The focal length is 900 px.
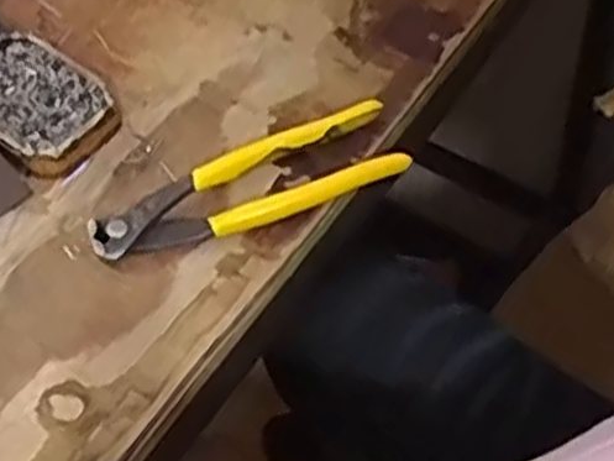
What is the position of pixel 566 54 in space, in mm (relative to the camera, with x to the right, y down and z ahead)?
(237, -159, 831)

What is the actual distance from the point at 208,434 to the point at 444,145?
1.529ft

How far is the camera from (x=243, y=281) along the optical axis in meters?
0.464

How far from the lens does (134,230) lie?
1.547 feet

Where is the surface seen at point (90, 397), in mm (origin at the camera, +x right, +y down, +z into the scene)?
(-103, 80, 437)

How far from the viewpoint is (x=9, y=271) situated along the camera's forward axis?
481mm

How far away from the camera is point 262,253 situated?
1.547 ft

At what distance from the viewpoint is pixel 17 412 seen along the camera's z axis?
435 millimetres

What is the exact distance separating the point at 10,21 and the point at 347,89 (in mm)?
208

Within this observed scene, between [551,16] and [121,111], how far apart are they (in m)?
0.430

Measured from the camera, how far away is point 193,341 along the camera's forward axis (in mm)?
446

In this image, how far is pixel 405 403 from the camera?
1.651ft

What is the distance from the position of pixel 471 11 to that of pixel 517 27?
0.940 feet

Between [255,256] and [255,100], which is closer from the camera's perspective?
[255,256]

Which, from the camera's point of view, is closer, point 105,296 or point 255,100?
point 105,296

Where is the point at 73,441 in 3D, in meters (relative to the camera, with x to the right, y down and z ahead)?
(-0.109, 0.099, 0.426)

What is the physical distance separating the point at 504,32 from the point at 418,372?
41.7 centimetres

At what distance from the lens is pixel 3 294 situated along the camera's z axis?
475 mm

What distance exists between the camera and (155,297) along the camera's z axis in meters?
0.466

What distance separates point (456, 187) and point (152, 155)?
2.232ft
